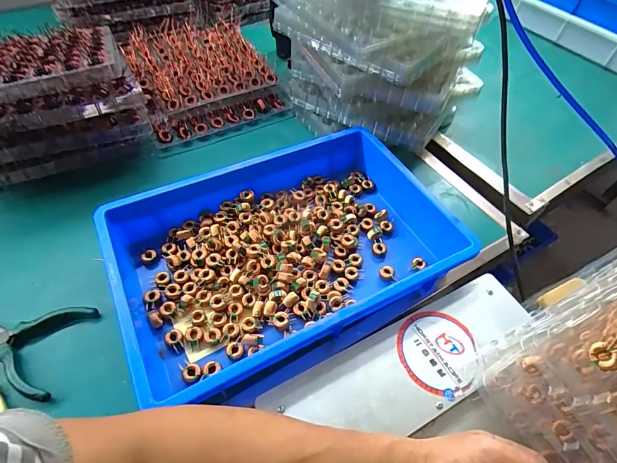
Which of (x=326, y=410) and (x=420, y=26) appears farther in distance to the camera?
(x=420, y=26)

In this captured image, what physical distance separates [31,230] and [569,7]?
1280 millimetres

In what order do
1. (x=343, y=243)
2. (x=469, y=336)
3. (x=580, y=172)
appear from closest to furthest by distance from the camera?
(x=469, y=336), (x=343, y=243), (x=580, y=172)

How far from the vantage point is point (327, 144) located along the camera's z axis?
1.918 ft

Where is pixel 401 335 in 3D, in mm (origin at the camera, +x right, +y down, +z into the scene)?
(110, 124, 424)

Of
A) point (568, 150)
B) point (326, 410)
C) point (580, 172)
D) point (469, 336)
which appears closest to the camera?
point (326, 410)

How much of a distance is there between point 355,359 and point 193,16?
2.849 feet

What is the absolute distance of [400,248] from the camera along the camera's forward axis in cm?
54.6

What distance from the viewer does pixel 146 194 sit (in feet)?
1.615

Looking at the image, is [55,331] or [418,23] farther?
[418,23]

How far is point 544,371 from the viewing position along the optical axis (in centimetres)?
33.5

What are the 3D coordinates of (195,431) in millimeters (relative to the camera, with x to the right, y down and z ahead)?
(-95, 168, 301)

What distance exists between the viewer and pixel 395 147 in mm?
681

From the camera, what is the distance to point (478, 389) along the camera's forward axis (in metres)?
0.390

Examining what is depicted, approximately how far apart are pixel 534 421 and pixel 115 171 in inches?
26.68

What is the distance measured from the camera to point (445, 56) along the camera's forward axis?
0.609 m

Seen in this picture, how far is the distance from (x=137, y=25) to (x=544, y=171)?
95.0 cm

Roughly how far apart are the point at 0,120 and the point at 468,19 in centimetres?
66.2

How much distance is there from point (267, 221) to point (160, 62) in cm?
47.9

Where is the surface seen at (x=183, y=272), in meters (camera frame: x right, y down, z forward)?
(-0.172, 0.056, 0.492)

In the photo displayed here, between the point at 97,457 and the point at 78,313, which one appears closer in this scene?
the point at 97,457

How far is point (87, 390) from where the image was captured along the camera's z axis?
412 mm

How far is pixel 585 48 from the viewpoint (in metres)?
0.927
